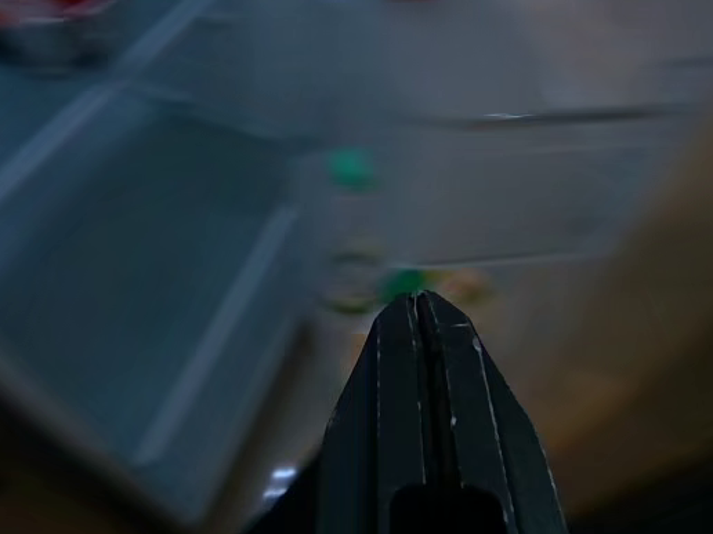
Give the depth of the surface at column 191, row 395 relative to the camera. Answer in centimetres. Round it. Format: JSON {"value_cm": 58}
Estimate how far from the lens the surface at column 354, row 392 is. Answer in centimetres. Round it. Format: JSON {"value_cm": 8}
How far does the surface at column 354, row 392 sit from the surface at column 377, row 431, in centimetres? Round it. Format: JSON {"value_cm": 1}
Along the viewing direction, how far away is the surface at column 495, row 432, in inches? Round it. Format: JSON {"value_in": 3}
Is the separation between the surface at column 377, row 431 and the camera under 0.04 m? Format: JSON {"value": false}
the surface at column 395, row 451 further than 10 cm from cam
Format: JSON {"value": false}
